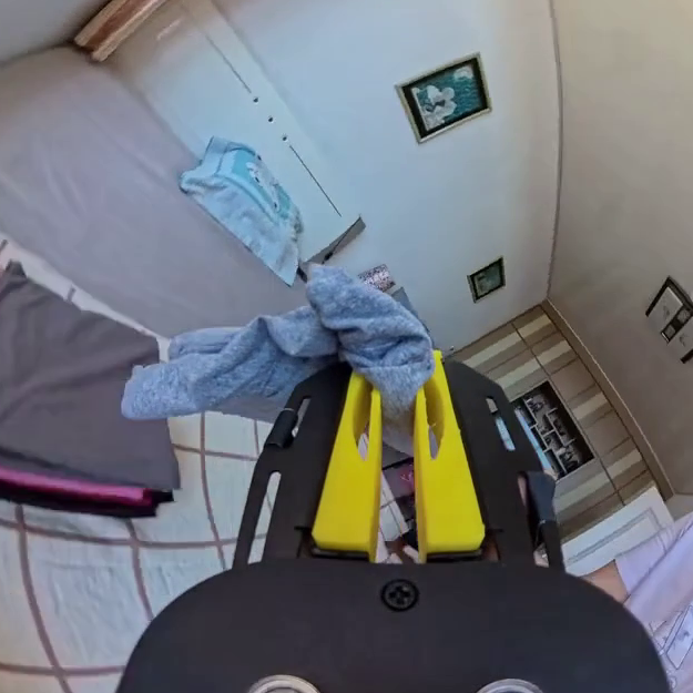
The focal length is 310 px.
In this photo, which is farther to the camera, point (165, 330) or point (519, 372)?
point (519, 372)

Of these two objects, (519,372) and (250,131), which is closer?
(250,131)

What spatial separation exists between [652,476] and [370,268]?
4.050 meters

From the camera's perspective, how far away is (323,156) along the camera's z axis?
158.3cm

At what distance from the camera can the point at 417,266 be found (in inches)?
100.17

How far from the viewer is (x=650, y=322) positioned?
1893 mm

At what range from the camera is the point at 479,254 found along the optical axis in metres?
2.665

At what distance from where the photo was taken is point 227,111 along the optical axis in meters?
1.201

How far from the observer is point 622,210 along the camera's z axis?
1.666 meters

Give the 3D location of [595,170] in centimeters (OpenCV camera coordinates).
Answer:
(191.3, -143.6, 170.8)

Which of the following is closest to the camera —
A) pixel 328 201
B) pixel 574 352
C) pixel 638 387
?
pixel 328 201

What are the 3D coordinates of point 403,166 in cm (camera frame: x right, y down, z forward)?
(33.4, -114.9, 177.6)

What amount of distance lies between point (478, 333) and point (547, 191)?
6.551 feet

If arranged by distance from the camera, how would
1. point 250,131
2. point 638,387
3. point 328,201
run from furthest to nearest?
point 638,387 > point 328,201 > point 250,131

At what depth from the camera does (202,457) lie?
22.49 inches

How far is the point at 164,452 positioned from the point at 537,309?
14.604ft

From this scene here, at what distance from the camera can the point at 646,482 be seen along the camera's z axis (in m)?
2.337

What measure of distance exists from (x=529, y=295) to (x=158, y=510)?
4.190 meters

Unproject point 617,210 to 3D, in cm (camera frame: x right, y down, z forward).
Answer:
(211.0, -113.1, 173.1)

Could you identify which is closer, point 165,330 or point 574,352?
point 165,330

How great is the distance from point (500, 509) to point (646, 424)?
423.6 centimetres

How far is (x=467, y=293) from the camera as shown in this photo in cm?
306.3

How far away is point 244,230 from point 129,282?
80.0 cm
